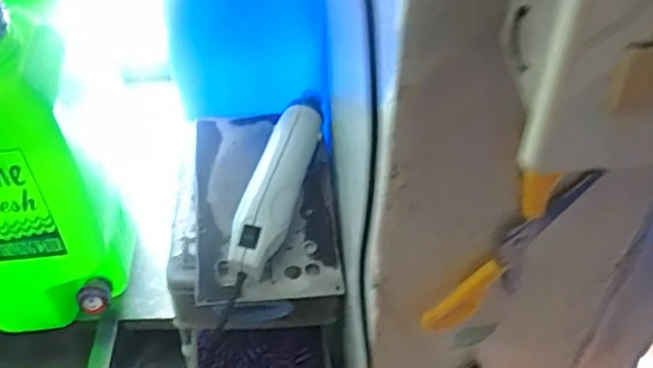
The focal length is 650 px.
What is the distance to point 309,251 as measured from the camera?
22.37 inches

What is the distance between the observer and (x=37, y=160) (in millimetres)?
580

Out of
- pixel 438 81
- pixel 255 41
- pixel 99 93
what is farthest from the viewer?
pixel 99 93

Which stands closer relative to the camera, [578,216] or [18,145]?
[578,216]

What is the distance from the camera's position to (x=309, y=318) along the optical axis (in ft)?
1.929

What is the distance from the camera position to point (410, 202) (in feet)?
1.031

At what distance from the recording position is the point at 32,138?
0.564 metres

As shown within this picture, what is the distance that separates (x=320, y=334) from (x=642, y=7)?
0.476 m

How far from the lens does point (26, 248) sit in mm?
659

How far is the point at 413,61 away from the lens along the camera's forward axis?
25.6 cm

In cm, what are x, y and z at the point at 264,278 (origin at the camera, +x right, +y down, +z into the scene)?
(-5.3, 8.0, 55.3)

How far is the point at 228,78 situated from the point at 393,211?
630mm

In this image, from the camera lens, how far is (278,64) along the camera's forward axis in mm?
851

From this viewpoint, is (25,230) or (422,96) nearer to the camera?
(422,96)

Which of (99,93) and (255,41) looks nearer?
(255,41)

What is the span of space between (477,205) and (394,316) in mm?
97

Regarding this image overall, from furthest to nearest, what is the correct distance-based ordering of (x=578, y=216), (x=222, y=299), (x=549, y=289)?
(x=222, y=299), (x=549, y=289), (x=578, y=216)

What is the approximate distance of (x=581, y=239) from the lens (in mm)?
338

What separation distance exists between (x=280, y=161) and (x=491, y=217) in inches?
10.93

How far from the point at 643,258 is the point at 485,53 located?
0.274 metres

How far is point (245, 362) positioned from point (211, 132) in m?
0.235

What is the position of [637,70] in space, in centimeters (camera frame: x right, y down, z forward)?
(8.6, -3.1, 18.9)

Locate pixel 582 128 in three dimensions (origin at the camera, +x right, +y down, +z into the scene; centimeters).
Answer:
(7.7, -1.7, 20.4)
